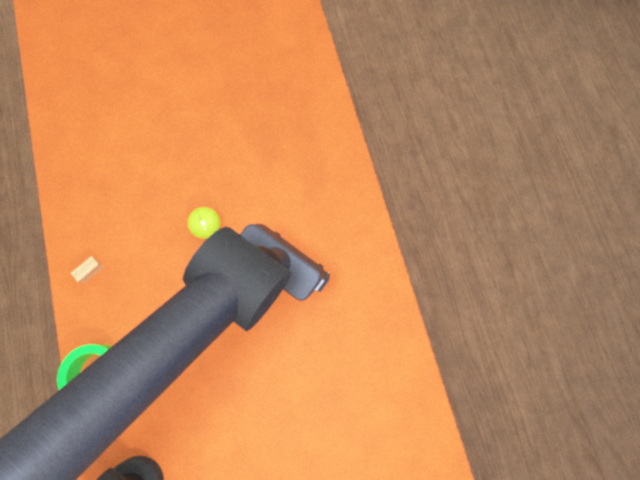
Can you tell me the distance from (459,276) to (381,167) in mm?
512

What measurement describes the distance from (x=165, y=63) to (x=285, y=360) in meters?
0.694

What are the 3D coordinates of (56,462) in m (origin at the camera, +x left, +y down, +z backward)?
(0.167, 0.141, -0.276)

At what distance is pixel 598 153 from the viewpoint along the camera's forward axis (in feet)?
5.728

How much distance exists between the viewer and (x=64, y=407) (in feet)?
0.961

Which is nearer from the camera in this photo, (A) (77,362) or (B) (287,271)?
(B) (287,271)

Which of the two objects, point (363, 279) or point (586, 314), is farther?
point (586, 314)

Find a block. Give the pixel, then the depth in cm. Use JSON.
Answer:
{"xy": [87, 270], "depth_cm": 83.1}

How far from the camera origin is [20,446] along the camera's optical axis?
0.893ft

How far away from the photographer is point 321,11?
100.6 centimetres

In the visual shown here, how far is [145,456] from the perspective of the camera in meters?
0.776

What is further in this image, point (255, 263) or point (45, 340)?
point (45, 340)

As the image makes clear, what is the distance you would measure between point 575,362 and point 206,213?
142.4 centimetres

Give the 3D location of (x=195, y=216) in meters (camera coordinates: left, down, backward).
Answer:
(0.237, -0.045, -0.829)

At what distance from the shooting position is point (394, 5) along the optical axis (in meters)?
1.894

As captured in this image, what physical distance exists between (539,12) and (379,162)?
39.72 inches

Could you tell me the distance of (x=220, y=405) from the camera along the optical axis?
0.803m

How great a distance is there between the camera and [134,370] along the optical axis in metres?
0.321
